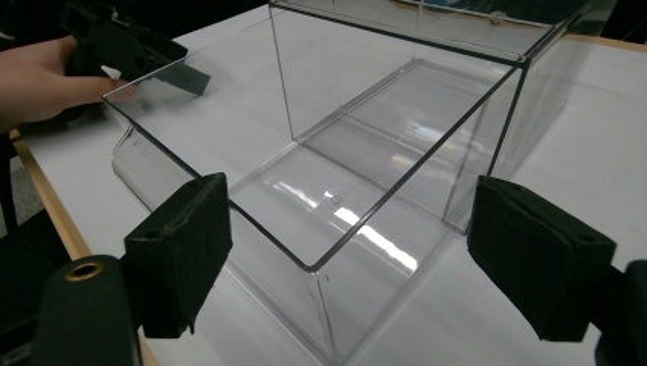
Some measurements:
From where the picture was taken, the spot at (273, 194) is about 9.5 inches away.
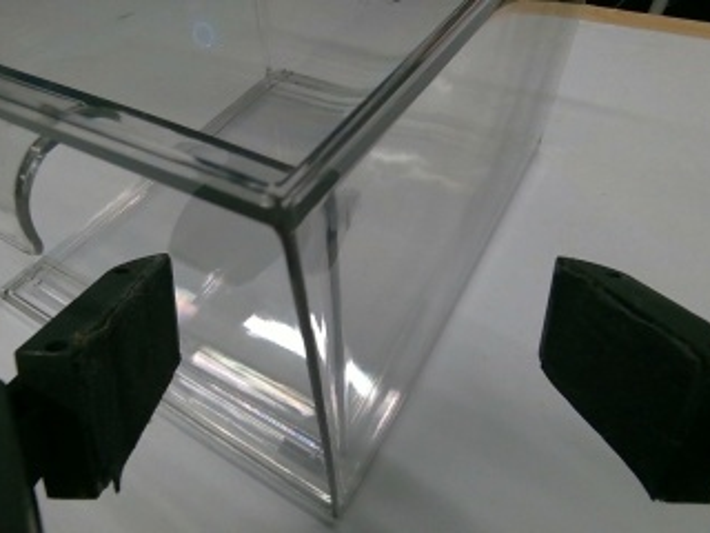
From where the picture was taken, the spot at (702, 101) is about 10.2 inches away.
